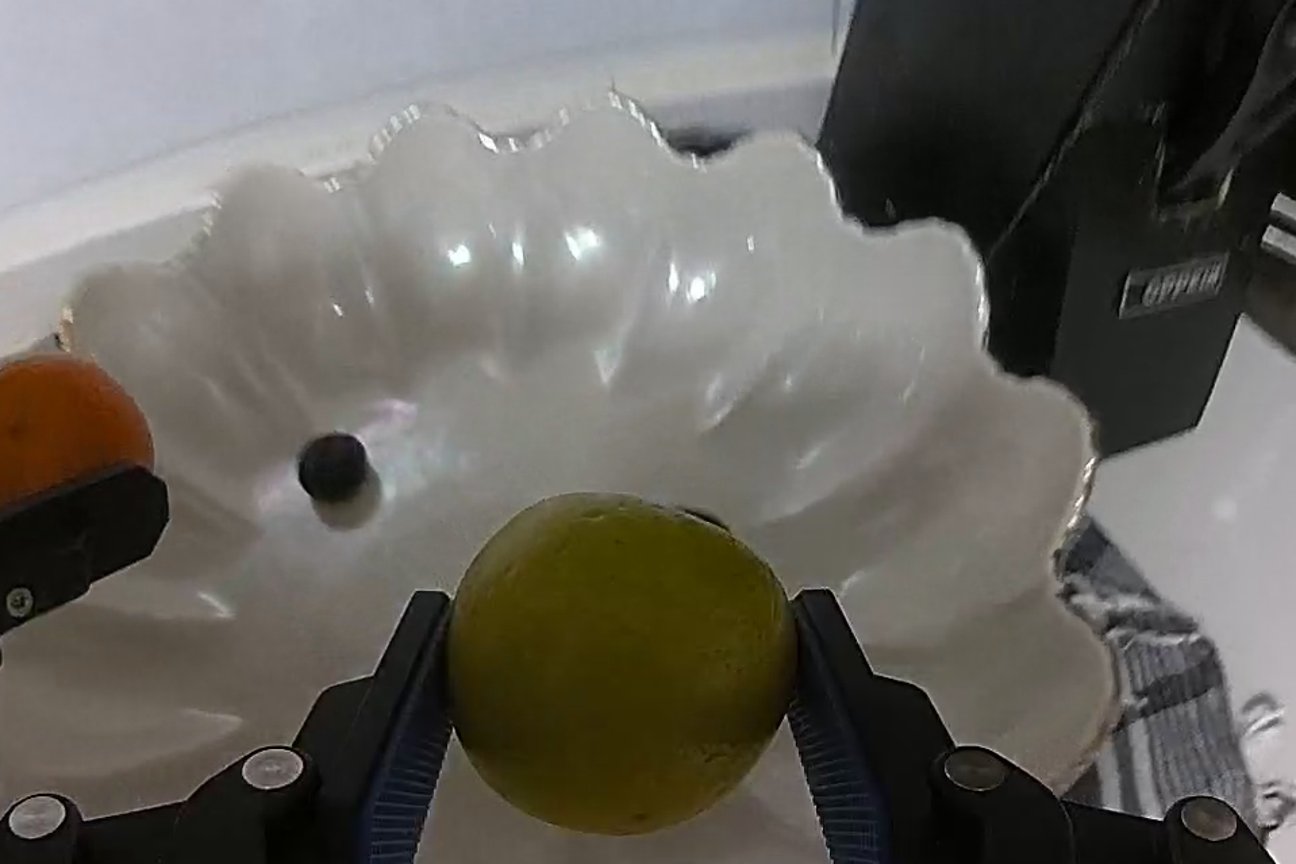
Input: If you crop this photo a little at a time from the top edge, which of the orange fruit at (x=42, y=421) or the green fruit at (x=620, y=665) gets cut off first?
Output: The orange fruit
Input: If a curtain were drawn across the photo starting from the left edge, would the orange fruit at (x=42, y=421) be hidden before the centre is?
Output: Yes
Input: If the robot grabbed the orange fruit at (x=42, y=421) when it meant to grab the green fruit at (x=620, y=665), did it err to the left or right?
Output: Left
